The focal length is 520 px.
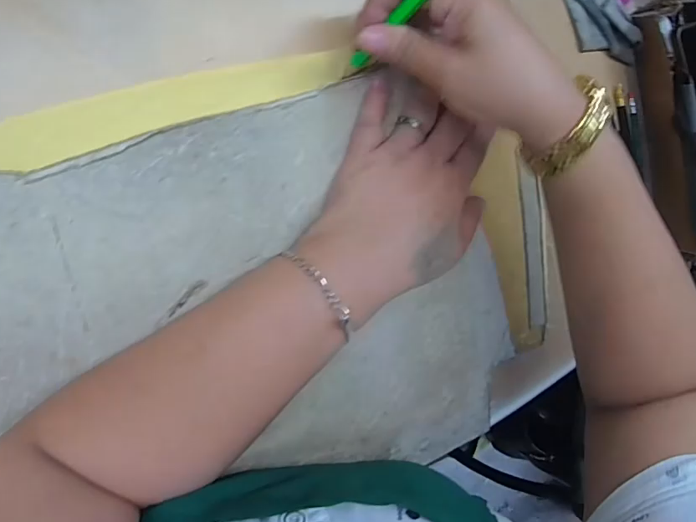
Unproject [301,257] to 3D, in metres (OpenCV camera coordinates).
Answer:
(-0.022, -0.002, 0.251)

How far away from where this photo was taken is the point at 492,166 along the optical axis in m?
0.343

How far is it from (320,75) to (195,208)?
10.0 centimetres

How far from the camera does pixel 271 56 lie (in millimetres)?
258

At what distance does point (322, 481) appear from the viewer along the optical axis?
242 mm

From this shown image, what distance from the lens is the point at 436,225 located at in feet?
0.886

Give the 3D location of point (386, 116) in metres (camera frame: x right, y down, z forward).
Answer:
(0.024, -0.081, 0.286)

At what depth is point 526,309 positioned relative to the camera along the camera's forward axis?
0.373 metres

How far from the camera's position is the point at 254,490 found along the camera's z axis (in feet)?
0.764

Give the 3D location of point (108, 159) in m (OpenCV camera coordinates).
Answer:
(-0.115, -0.050, 0.228)

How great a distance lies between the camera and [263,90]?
25.5 cm

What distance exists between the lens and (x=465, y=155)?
0.297 metres

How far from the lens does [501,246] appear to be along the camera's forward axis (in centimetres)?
35.5
